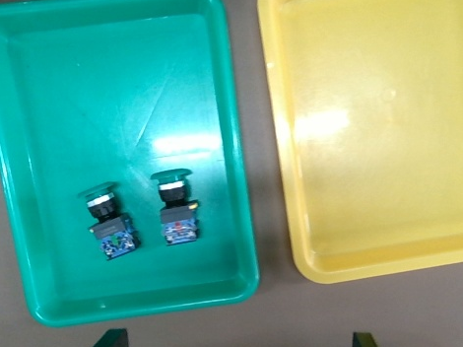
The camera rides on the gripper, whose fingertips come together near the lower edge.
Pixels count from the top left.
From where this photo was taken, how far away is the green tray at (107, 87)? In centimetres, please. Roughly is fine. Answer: 41 cm
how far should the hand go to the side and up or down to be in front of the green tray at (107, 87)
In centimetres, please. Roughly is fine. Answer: Left 16 cm, up 15 cm
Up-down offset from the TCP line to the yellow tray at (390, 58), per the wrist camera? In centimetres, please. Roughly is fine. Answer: Up 19 cm
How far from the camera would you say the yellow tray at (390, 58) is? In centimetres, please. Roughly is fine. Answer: 42 cm
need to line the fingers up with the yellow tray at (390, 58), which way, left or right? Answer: Right
